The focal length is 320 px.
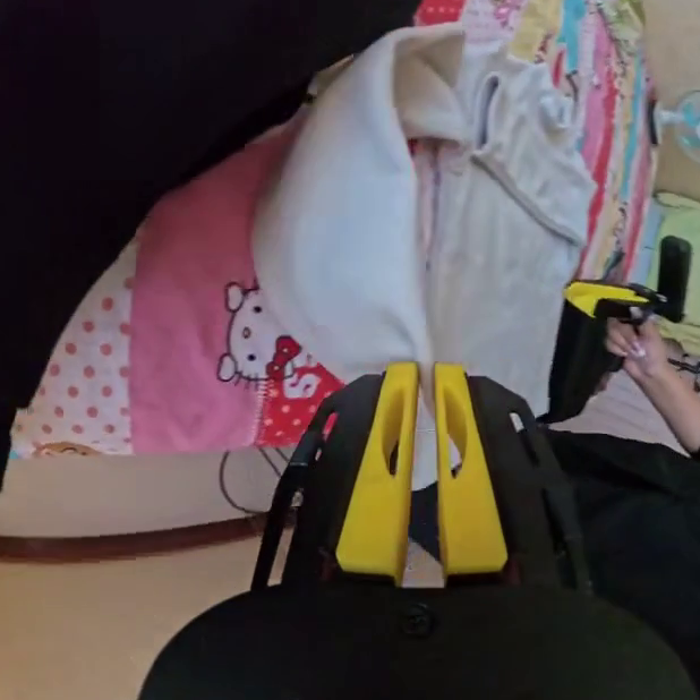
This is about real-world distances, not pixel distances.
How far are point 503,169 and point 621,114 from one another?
2.447 ft

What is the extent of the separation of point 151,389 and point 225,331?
0.242ft

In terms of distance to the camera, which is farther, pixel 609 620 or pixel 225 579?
pixel 225 579

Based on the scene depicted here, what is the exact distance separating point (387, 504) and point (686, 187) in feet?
8.468

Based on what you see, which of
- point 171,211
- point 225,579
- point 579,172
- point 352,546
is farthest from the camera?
point 225,579

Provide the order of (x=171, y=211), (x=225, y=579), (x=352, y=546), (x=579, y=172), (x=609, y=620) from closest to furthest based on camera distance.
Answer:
(x=609, y=620) < (x=352, y=546) < (x=171, y=211) < (x=579, y=172) < (x=225, y=579)

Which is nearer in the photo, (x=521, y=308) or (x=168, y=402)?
(x=168, y=402)

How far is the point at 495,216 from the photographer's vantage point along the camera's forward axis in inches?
14.70

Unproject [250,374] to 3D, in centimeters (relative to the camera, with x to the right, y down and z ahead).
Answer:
(-8.3, 1.9, 26.5)

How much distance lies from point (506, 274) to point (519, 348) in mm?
164

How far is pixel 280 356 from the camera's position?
0.893 feet

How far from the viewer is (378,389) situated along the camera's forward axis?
108mm

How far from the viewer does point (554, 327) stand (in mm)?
596

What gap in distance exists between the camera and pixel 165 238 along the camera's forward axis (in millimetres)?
203

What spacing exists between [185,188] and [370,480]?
225 millimetres

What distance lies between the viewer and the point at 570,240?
0.523 meters

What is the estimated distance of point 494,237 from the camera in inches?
15.16

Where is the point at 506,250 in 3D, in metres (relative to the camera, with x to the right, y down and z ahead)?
(0.220, -0.148, 0.413)

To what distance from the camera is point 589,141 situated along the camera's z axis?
19.17 inches

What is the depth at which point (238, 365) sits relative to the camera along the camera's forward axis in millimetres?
257

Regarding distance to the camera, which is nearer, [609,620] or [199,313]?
[609,620]

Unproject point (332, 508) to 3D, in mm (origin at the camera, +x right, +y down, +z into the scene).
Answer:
(-6, 37, 72)

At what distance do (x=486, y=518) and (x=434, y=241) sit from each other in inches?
12.38
